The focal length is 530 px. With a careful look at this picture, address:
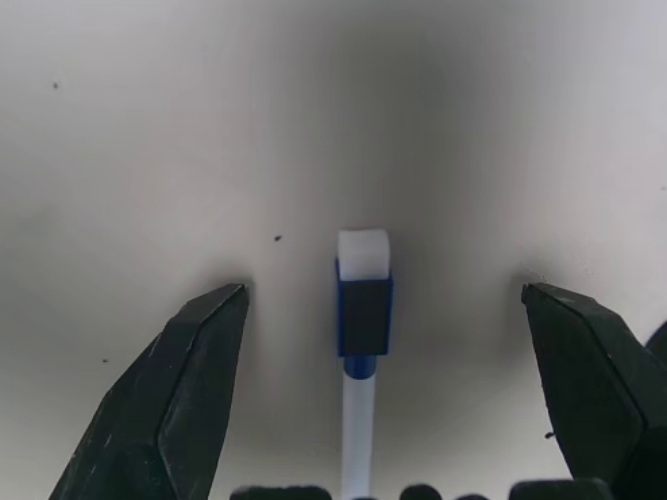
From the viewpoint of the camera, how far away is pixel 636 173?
11.9 centimetres

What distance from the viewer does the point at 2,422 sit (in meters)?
0.151

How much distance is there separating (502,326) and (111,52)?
0.370 feet

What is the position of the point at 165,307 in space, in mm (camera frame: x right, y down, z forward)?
(-42, 14, 131)

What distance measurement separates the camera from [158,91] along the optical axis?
0.101m

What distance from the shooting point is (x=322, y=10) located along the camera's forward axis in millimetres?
95

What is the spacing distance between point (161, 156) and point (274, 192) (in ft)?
0.080

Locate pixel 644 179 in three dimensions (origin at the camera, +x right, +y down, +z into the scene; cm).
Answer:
(7.0, -1.6, 12.0)

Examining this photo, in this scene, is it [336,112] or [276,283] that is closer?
[336,112]

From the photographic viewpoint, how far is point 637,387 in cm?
8.2

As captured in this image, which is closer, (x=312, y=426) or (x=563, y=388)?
(x=563, y=388)

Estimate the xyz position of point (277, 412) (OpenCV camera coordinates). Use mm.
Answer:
(-17, 48, 157)

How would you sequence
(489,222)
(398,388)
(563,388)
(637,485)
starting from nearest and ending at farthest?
(637,485) < (563,388) < (489,222) < (398,388)

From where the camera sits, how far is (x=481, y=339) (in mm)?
145

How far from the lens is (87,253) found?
4.75 inches

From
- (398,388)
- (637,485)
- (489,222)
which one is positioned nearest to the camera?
(637,485)

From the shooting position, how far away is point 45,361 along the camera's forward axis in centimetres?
13.9

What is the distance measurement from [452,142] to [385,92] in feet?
0.060

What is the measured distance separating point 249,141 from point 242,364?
6.4 cm

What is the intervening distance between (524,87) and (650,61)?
2.5 centimetres

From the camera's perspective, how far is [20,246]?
4.66 inches

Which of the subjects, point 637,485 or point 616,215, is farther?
point 616,215
